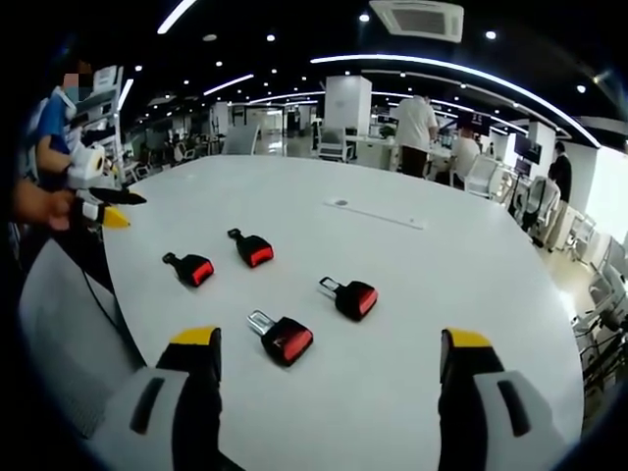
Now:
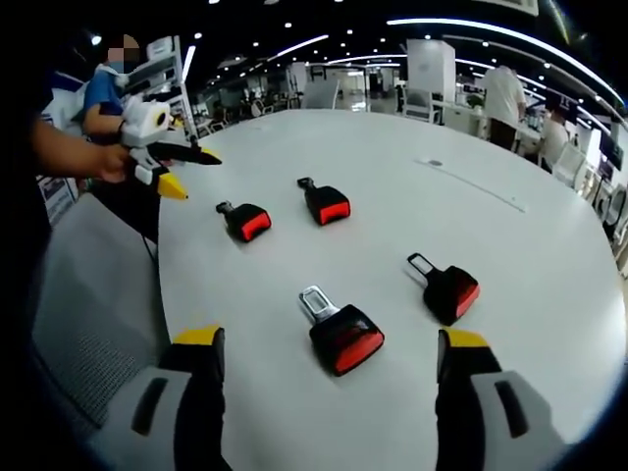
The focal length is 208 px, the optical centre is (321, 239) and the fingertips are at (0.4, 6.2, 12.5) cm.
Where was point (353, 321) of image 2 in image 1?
[288, 325]
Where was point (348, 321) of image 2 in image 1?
[285, 325]
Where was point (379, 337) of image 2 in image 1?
[307, 332]
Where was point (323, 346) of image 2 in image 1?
[271, 345]
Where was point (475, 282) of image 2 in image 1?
[372, 288]
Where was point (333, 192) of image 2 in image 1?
[258, 240]
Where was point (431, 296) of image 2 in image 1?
[340, 304]
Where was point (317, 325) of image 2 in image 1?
[265, 334]
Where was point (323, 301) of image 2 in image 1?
[265, 318]
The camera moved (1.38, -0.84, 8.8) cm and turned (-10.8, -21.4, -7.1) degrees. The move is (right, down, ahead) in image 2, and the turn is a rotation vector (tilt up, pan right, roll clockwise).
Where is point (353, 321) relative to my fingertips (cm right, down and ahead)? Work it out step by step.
Same point in image 1: (288, 325)
Lens distortion: too large to triangulate
Depth by eye ≈ 15.5 cm
Right of the camera ≈ 2.5 cm
Down from the camera ≈ 6.5 cm
Offset = (right, down, depth) - fingertips = (2.5, 6.5, 15.5) - (0.4, 6.2, 12.5) = (2.1, 0.3, 3.0) cm
Would the fingertips close on that exact spot? no
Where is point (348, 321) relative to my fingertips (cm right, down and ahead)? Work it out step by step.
Same point in image 1: (285, 325)
Lens distortion: too large to triangulate
Depth by eye ≈ 15.6 cm
Right of the camera ≈ 2.2 cm
Down from the camera ≈ 6.5 cm
Offset = (right, down, depth) - fingertips = (2.2, 6.5, 15.6) - (0.4, 6.2, 12.5) = (1.8, 0.3, 3.1) cm
Would the fingertips close on that exact spot? no
